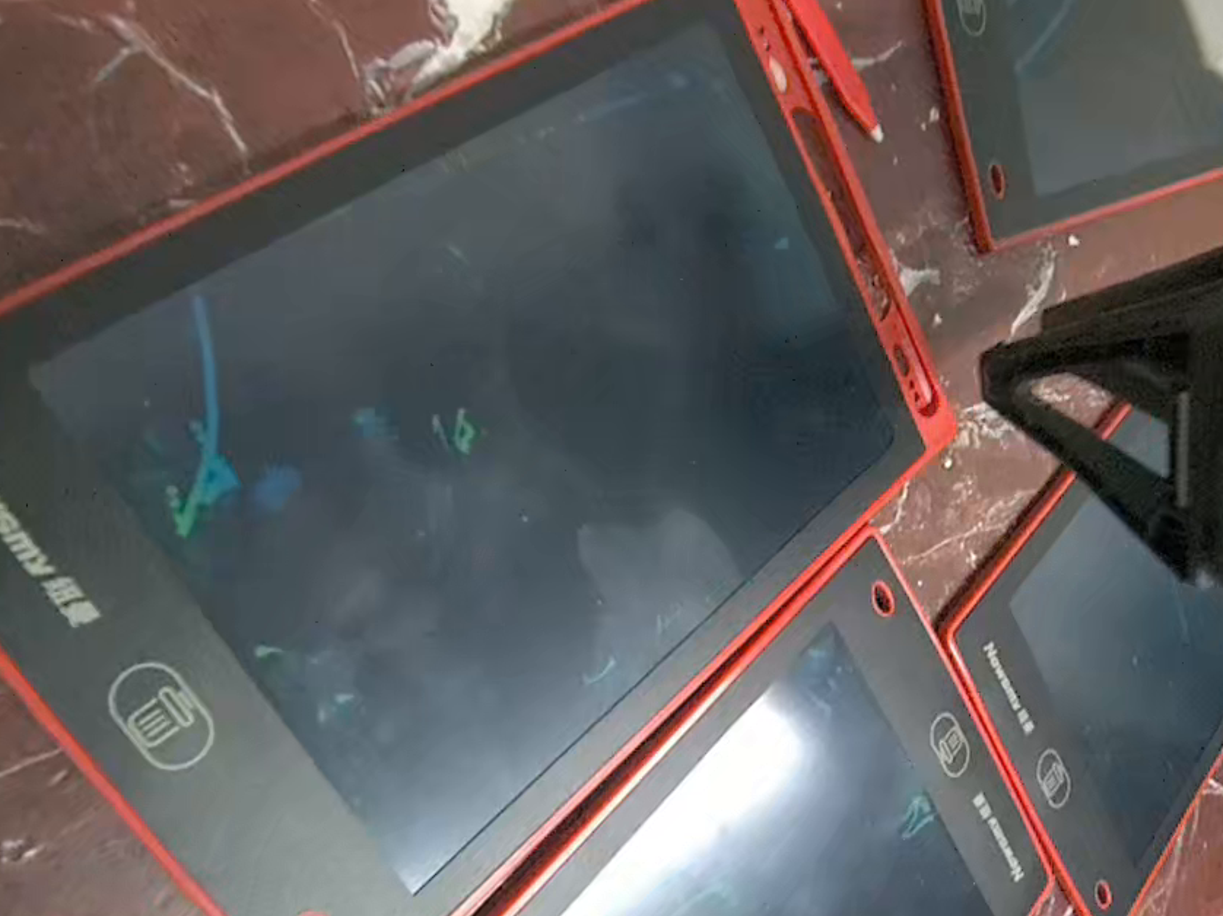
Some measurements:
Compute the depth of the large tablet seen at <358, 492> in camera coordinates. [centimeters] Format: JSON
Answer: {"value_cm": 20}
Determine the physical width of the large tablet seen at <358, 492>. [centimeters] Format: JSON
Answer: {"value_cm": 14}
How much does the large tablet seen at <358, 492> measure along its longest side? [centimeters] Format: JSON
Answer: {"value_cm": 23}
